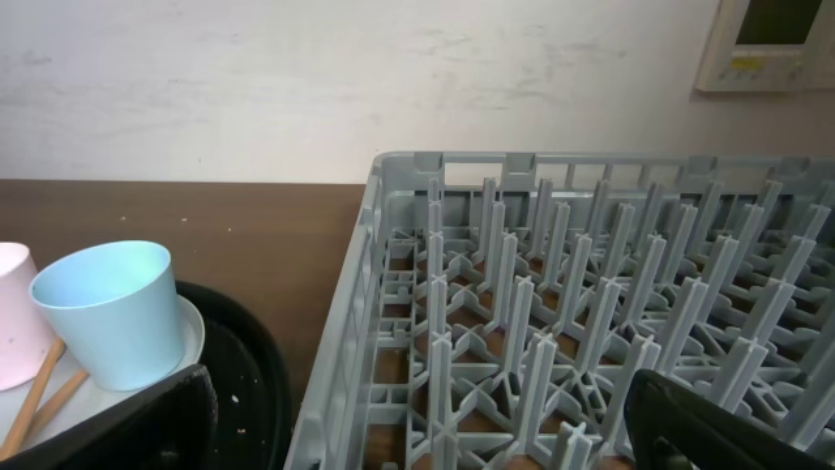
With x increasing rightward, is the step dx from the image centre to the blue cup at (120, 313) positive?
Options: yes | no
no
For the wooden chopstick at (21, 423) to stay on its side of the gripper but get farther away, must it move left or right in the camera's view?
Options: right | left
left
